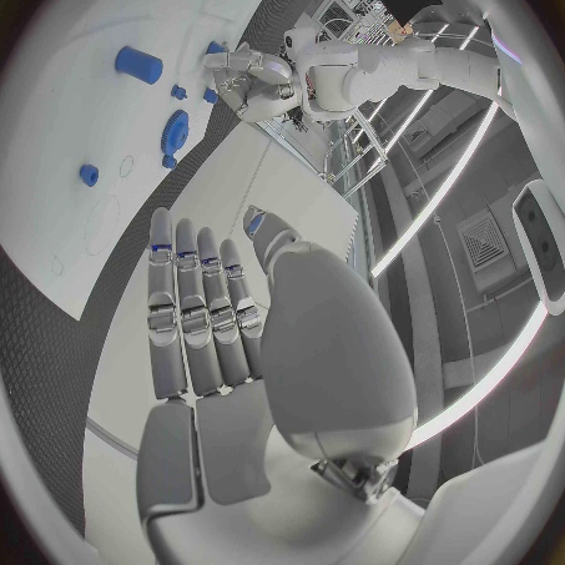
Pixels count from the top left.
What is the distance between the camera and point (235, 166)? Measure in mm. That's 1117 mm.
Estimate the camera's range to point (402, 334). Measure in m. About 1.922 m from the camera.
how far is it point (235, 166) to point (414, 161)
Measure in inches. Somewhere around 117.5 in.
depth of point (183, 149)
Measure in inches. Maybe 10.5 in.
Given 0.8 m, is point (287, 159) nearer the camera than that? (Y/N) N
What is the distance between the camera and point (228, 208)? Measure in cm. 114.8 cm or so.
